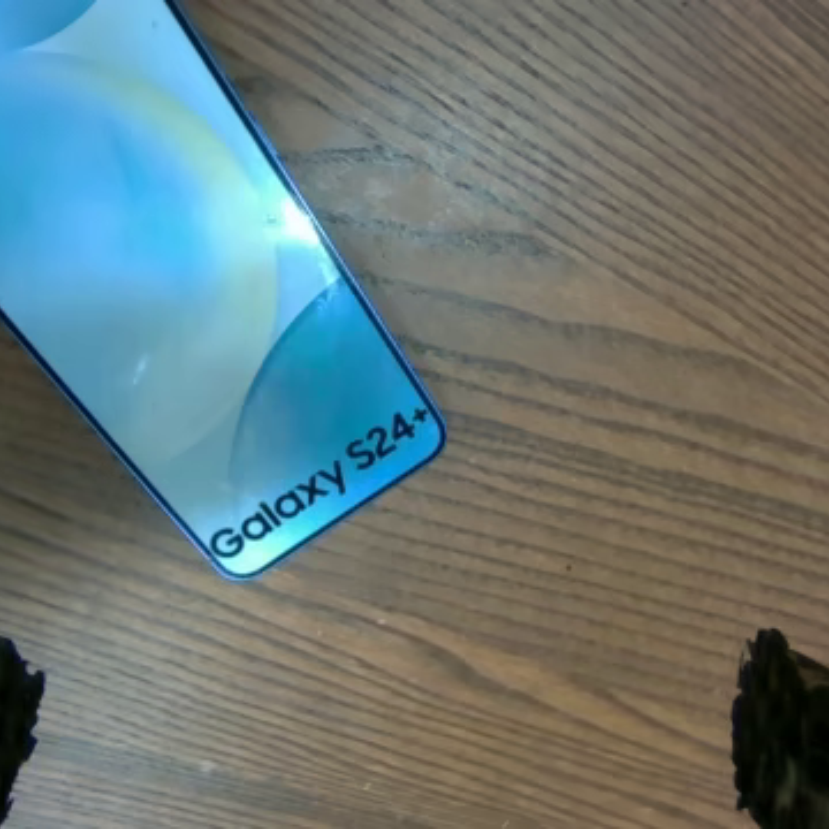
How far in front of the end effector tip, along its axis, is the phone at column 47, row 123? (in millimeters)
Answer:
105 mm forward.
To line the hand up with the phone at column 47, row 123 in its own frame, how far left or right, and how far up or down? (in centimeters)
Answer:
You'd move 7.6 cm left and 5.8 cm up.
